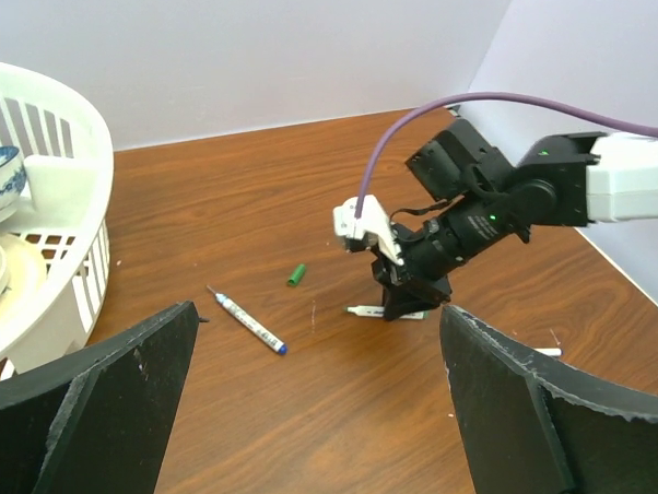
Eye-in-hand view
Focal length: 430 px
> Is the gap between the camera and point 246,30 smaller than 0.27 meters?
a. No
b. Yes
a
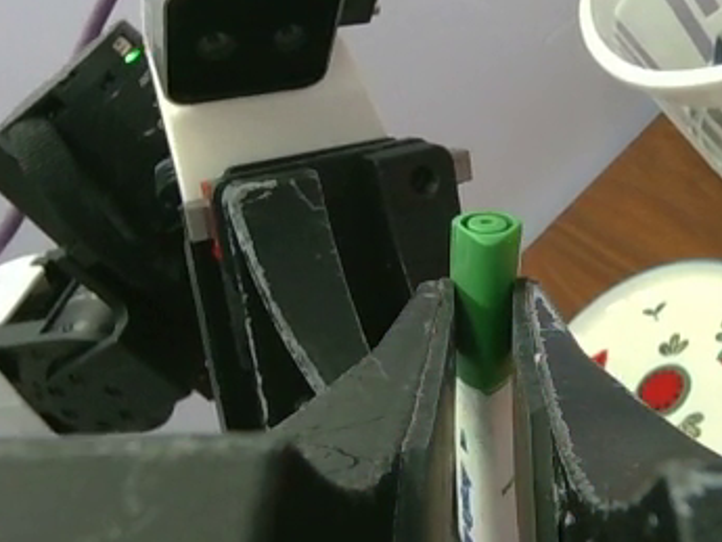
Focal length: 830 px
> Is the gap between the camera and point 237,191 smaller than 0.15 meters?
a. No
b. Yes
a
